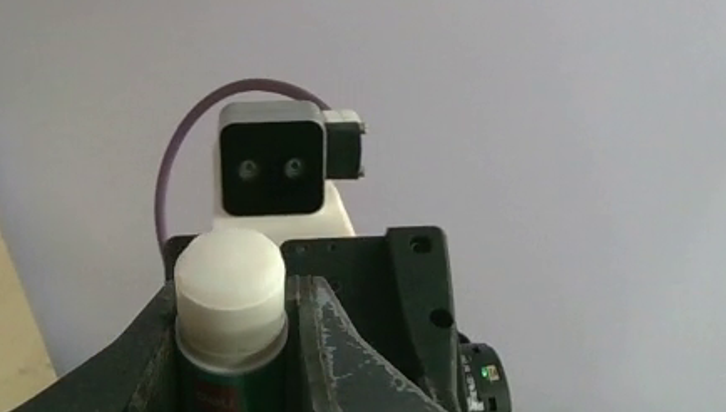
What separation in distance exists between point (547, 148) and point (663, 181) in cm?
12.3

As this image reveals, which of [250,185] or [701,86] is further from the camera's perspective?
[701,86]

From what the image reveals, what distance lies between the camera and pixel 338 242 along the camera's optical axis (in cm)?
27.3

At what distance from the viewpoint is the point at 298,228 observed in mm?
289

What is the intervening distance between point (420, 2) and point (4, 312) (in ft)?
1.742

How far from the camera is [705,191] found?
0.775 metres

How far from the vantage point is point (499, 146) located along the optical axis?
0.761m

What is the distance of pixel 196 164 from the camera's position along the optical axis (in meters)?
0.760

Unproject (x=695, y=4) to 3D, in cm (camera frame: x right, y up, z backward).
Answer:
(31.8, 19.6, -71.8)

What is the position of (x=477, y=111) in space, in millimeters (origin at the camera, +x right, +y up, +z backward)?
(115, 98, -750)

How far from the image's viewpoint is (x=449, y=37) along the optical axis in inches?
28.68

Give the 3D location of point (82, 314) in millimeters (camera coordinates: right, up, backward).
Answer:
(-325, -125, -808)

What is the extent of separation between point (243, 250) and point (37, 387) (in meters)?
0.740

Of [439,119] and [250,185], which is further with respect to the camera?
[439,119]

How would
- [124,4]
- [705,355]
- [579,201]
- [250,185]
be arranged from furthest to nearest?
[705,355], [579,201], [124,4], [250,185]

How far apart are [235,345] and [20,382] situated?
71.4cm

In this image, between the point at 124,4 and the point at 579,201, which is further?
the point at 579,201

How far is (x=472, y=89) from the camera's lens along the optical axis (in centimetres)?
74.3

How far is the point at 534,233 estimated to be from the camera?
2.585 ft

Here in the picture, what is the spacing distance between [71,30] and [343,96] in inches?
11.57

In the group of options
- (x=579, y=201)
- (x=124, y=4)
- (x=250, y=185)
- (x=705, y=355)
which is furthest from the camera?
(x=705, y=355)

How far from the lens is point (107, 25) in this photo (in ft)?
2.348

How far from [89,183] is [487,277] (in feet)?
1.465
